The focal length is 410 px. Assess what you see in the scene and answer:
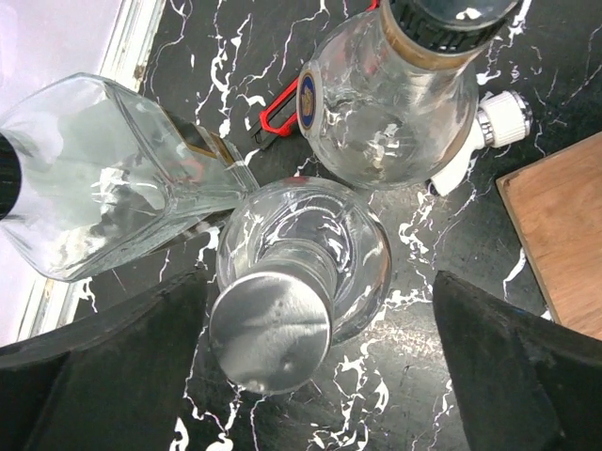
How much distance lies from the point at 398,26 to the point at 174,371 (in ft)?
0.360

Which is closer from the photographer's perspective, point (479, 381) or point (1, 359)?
point (1, 359)

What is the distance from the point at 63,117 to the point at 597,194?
13.99 inches

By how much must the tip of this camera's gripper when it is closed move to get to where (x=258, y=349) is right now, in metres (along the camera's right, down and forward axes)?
(-0.018, 0.013, -0.042)

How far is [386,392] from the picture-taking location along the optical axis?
1.137 feet

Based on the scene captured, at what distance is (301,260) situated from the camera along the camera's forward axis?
12.2 cm

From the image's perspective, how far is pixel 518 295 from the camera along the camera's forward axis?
329mm

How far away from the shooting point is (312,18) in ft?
1.077

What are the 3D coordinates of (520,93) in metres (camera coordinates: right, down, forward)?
(0.177, -0.107, 0.317)

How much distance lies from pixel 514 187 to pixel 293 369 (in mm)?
275

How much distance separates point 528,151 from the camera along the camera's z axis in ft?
1.049

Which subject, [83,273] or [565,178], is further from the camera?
[565,178]

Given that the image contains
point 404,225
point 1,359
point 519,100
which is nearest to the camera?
point 1,359

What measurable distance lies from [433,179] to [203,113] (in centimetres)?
19.5

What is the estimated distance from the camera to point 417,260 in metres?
0.335

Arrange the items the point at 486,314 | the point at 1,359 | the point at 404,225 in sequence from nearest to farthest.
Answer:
the point at 1,359 → the point at 486,314 → the point at 404,225

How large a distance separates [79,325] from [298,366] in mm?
53

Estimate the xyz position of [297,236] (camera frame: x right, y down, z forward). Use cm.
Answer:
(-0.1, 0.4, 16.2)

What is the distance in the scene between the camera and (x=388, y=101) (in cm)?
14.7

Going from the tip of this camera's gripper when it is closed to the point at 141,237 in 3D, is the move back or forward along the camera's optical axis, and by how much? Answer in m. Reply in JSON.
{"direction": "forward", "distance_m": 0.020}

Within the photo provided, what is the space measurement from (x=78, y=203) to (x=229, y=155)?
16.8 cm

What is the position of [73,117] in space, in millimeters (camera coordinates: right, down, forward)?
(-80, -38, 148)

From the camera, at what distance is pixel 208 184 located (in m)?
0.205

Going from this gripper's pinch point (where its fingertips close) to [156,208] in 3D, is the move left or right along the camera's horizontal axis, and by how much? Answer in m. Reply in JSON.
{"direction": "left", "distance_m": 0.063}

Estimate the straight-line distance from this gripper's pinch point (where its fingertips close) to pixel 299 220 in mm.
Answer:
29

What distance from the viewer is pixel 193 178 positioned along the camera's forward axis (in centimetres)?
19.0

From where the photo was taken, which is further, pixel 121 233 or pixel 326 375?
pixel 326 375
